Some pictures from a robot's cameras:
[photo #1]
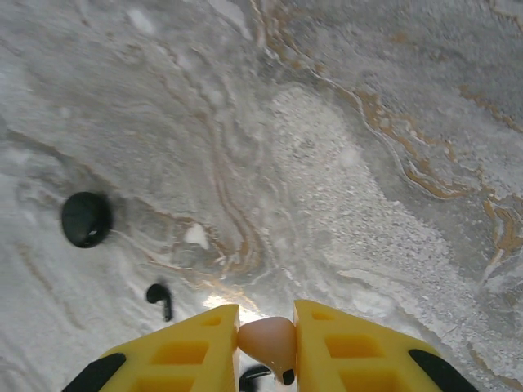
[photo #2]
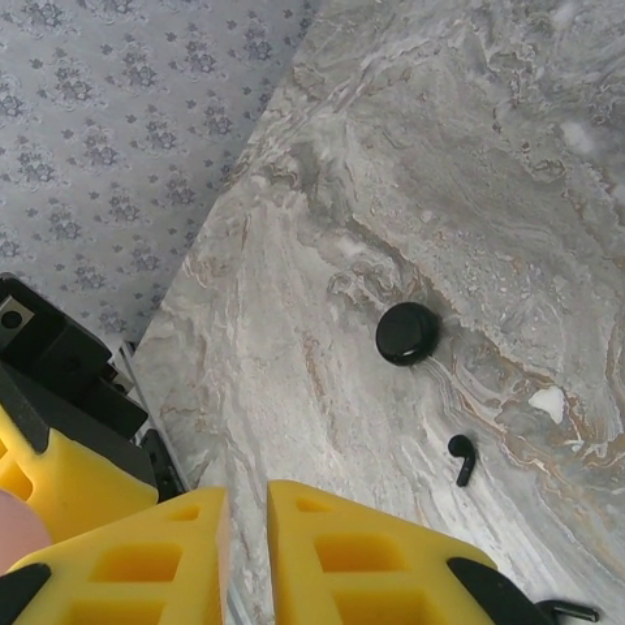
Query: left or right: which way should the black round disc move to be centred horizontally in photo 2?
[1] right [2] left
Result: [2] left
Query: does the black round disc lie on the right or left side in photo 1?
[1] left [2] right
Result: [1] left
